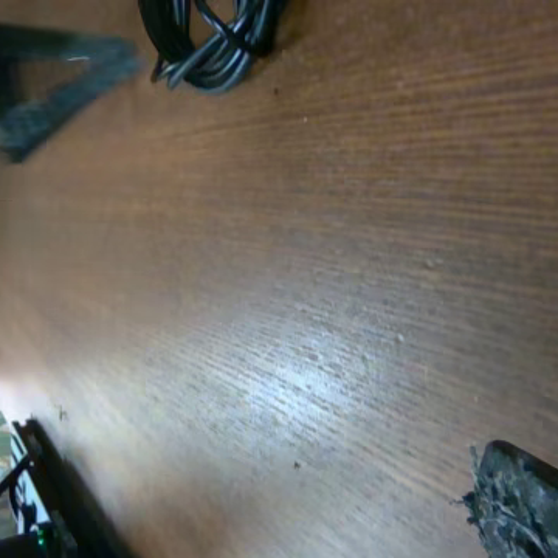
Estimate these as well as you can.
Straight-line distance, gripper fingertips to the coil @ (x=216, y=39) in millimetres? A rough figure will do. 167 millimetres
